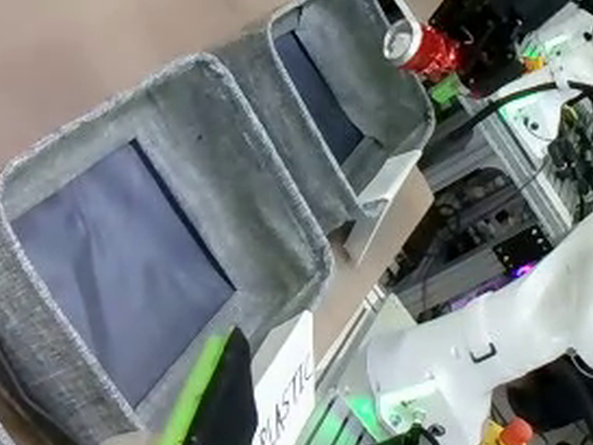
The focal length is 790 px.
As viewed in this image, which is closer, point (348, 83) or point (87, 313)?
point (87, 313)

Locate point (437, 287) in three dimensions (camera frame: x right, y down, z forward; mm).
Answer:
(383, 181, 2131)

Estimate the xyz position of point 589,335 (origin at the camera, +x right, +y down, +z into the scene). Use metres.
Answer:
(0.320, 0.129, 0.822)

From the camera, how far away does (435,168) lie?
1.937m

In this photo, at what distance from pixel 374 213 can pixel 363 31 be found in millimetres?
285

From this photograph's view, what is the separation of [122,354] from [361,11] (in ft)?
1.821

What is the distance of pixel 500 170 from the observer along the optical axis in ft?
6.061

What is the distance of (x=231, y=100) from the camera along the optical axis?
0.645m

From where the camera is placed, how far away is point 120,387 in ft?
1.819

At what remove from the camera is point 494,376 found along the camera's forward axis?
93.6 centimetres

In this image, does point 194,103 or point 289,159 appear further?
point 289,159

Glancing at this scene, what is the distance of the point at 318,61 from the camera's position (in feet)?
3.175

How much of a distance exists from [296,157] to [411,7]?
4.029ft

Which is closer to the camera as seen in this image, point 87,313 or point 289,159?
point 87,313

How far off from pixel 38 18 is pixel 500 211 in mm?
1556

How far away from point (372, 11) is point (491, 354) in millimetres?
444

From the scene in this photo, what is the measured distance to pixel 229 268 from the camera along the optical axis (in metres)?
0.690

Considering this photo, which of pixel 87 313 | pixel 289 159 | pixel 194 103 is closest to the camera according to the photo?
pixel 87 313

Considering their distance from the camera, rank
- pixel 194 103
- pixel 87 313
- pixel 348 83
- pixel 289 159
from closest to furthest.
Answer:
1. pixel 87 313
2. pixel 194 103
3. pixel 289 159
4. pixel 348 83

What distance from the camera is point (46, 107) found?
24.52 inches

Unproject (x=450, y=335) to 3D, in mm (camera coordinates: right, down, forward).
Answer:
(188, 141, 956)

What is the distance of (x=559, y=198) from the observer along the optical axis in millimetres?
1866

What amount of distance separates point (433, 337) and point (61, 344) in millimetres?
622
